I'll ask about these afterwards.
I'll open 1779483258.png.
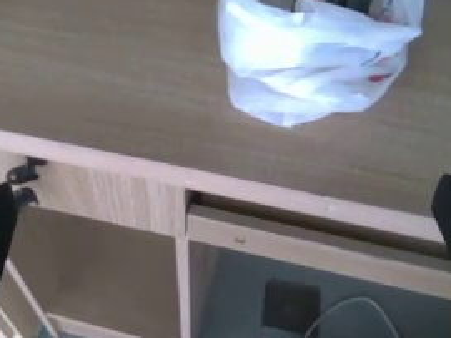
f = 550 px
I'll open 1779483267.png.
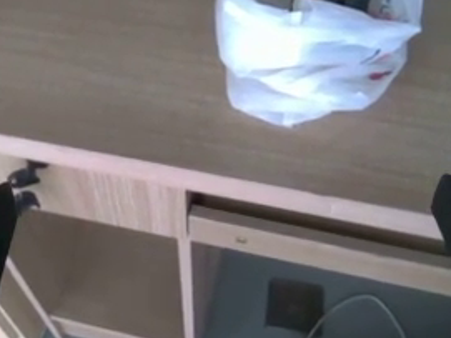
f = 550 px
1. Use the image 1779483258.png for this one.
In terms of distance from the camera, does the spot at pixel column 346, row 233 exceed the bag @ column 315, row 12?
Yep
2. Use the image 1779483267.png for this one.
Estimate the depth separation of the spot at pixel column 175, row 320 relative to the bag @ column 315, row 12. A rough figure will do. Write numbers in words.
Five hundred millimetres
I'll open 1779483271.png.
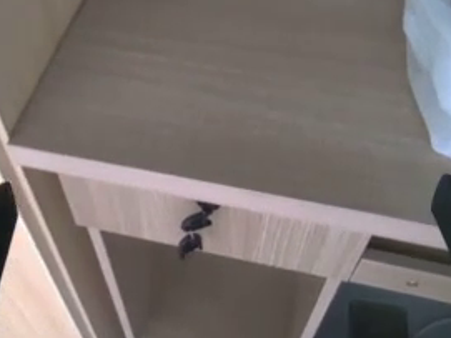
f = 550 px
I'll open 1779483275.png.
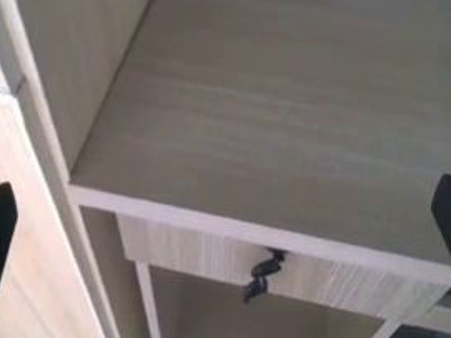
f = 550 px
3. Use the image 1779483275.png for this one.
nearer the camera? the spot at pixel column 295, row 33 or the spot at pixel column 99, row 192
The spot at pixel column 99, row 192
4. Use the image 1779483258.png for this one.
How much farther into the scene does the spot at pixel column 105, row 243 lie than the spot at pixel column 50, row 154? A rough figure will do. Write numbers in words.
Five hundred fifteen millimetres
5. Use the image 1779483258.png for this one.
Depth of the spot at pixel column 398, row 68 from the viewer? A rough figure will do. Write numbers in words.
Four hundred forty-five millimetres
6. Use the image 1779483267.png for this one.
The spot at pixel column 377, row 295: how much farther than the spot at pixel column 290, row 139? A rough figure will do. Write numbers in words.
Five hundred ninety-six millimetres
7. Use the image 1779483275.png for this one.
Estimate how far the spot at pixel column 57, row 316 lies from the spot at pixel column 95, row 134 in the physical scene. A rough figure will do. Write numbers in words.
Two hundred eighty-six millimetres
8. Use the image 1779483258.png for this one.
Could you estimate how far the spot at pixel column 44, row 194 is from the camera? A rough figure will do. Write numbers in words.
Five hundred millimetres
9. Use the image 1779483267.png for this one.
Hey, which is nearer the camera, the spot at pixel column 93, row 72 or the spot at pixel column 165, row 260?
The spot at pixel column 93, row 72
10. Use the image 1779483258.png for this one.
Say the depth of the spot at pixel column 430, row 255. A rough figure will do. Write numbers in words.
Five hundred thirteen millimetres
